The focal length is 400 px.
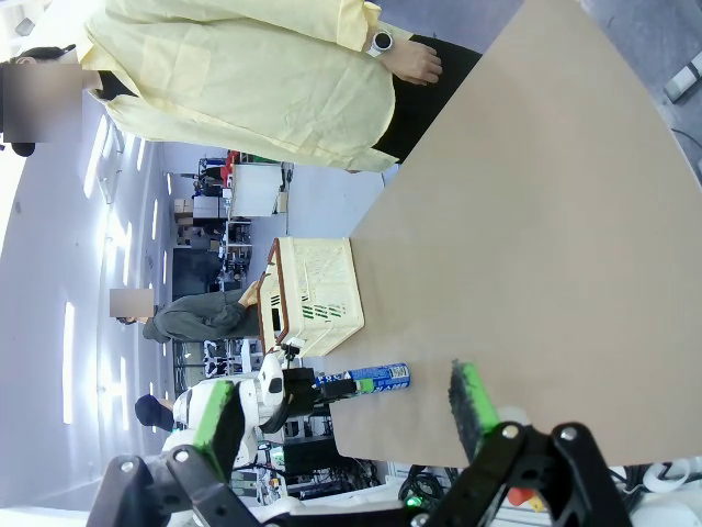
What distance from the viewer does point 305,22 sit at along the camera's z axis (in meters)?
0.61

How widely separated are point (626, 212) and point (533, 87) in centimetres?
27.6

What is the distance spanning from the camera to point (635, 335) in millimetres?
366

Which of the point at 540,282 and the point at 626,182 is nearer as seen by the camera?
the point at 626,182

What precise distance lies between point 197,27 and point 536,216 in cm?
66.3

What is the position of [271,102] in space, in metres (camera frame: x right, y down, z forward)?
(-0.146, -0.345, 0.738)

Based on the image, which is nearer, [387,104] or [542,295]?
[542,295]

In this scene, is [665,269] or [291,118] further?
[291,118]

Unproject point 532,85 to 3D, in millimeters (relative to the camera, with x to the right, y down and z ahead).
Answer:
(297, -302, 535)

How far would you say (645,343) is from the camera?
0.35 metres

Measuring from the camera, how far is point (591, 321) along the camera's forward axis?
0.44m

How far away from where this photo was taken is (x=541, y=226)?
0.55 metres

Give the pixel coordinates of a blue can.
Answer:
(366,382)

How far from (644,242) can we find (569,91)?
24.2 centimetres

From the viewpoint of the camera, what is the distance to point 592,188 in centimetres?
43.5

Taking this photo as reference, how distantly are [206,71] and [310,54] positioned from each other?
20.0 cm

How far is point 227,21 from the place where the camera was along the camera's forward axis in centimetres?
60.7

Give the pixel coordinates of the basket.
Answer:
(318, 284)

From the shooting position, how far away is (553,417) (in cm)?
50.1
